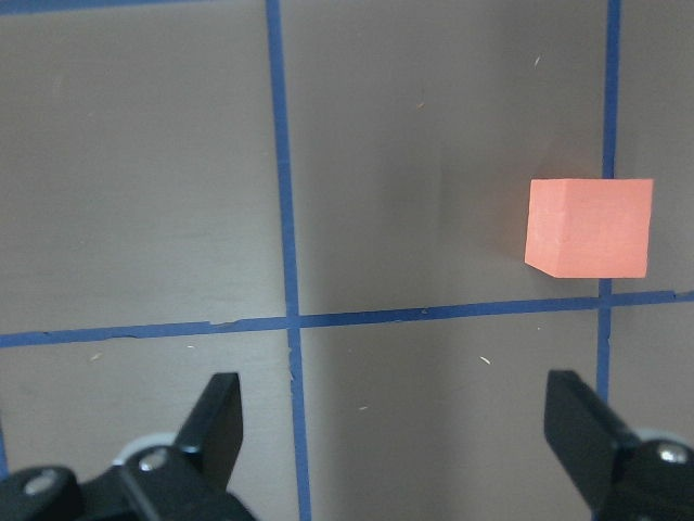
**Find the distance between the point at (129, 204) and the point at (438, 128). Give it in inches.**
9.1 in

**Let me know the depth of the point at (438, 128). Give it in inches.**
14.3 in

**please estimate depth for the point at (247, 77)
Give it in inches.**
14.0 in

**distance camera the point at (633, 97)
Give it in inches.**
14.4 in

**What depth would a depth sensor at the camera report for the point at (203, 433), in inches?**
4.3 in

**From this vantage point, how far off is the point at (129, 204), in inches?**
14.3 in

